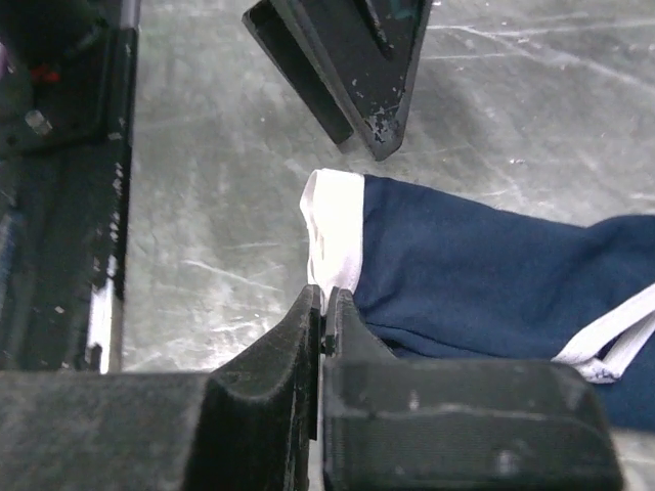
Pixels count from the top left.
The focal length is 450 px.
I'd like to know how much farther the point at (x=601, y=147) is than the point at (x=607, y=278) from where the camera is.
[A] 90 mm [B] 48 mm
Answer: B
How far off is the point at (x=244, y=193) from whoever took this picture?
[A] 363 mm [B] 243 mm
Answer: B
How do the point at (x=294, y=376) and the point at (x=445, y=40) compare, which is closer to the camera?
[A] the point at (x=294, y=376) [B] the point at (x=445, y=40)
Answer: A
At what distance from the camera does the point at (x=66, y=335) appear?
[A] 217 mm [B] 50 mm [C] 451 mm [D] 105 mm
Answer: A
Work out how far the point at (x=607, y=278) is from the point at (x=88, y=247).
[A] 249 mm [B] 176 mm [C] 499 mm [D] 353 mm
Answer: A
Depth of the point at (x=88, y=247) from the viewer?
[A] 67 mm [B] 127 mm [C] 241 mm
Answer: C
